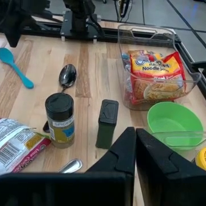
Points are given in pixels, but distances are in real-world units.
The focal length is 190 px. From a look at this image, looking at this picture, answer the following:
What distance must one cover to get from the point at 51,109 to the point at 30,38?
1.446ft

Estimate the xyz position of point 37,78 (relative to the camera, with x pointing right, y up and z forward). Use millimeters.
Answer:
(-168, 63, 497)

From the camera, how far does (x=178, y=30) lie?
9.895 feet

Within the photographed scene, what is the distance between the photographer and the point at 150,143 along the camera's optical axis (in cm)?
7.9

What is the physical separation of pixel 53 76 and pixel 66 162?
252mm

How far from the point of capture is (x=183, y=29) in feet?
10.028

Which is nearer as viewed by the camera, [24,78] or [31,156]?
[31,156]

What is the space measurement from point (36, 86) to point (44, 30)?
262 millimetres

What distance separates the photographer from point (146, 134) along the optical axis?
0.091 meters

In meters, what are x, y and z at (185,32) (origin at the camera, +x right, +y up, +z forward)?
(1.369, 1.177, 2.986)

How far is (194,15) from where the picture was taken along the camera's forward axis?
3.605m

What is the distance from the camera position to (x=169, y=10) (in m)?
3.644

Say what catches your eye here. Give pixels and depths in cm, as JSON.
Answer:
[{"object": "noodle packs", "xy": [156, 72], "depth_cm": 41.0}, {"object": "dark tin", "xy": [106, 123], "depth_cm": 31.2}, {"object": "spice jar", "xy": [59, 119], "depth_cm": 30.2}]

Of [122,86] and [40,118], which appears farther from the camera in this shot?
[122,86]

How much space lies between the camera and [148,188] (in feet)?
0.242

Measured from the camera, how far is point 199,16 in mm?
3610

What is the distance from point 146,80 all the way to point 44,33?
42.5cm

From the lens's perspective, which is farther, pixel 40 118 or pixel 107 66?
pixel 107 66
